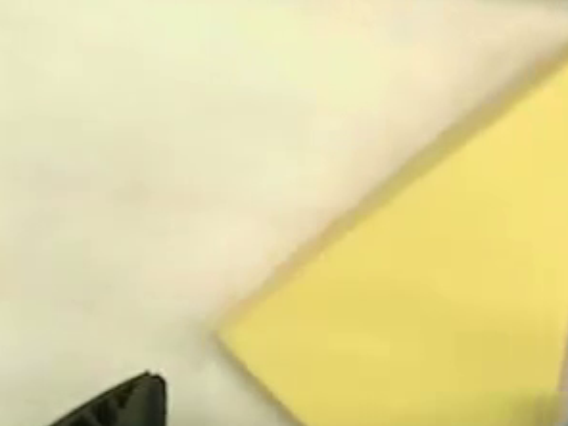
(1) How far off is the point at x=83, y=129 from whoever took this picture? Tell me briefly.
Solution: That's 12.1 cm.
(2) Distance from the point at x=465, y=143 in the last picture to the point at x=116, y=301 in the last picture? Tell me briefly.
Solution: I'd say 5.7 cm.
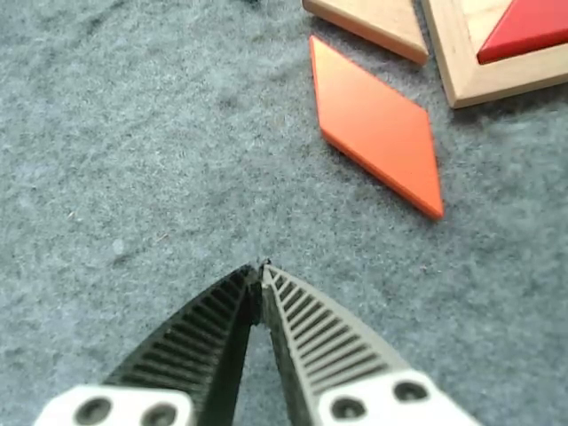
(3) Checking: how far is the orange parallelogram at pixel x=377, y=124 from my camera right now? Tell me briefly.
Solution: I'd estimate 13.0 cm.
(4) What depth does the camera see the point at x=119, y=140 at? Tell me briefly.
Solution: It's roughly 15.6 cm from the lens.
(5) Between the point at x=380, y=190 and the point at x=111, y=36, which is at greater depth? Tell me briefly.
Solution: The point at x=111, y=36 is further.
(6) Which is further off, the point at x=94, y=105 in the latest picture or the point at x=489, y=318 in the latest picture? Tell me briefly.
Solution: The point at x=94, y=105 in the latest picture is further.
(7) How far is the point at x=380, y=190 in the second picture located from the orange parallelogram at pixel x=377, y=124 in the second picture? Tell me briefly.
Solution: About 2.2 cm apart.
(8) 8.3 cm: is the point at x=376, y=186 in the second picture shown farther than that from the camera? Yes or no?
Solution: yes
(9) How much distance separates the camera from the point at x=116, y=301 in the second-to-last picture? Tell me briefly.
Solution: 13.2 cm or so.
